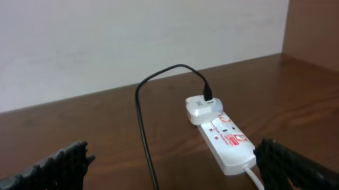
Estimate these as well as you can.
Is the charger at [139, 113] found on the right side of the jaws from the camera's view?
Answer:
Nope.
If we only count the gripper's forward direction, how far is the charger at [139, 113] from the fingertips in inches?
Answer:
Estimated 12 inches.
